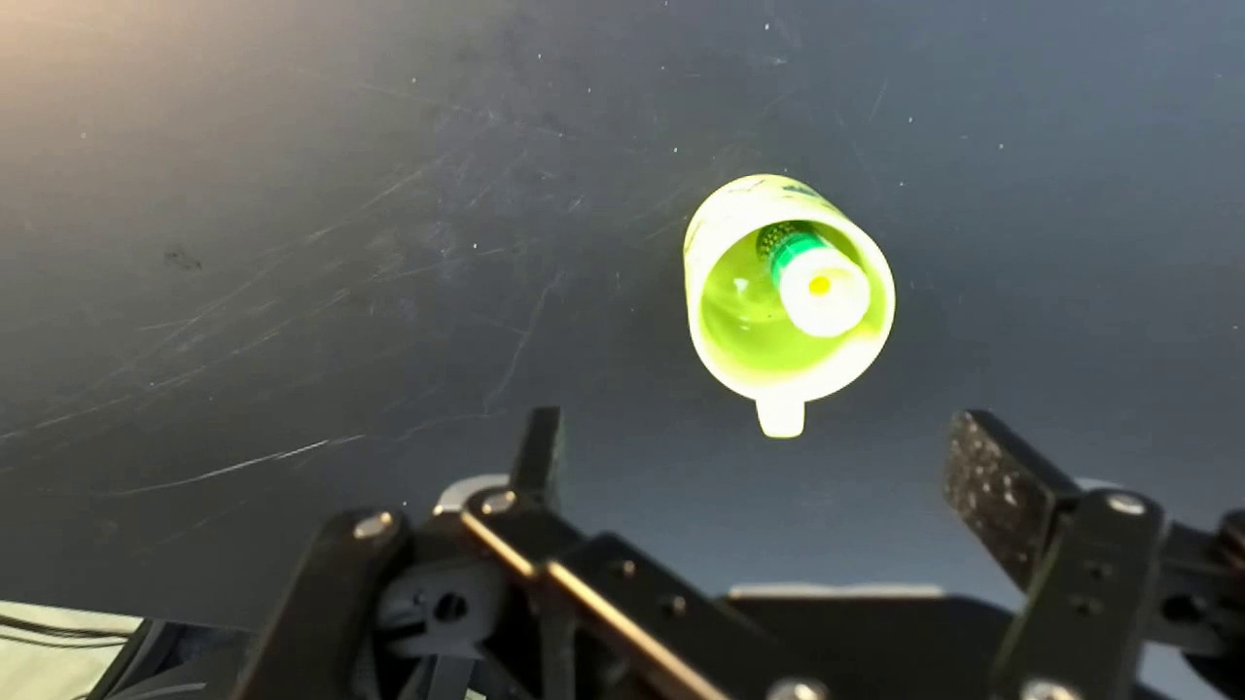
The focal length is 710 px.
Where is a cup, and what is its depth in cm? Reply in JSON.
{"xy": [724, 214], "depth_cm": 31.9}
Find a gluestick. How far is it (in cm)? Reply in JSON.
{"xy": [823, 290], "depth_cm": 27.5}
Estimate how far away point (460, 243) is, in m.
0.393
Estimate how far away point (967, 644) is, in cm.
8.7
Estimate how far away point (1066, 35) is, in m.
0.341
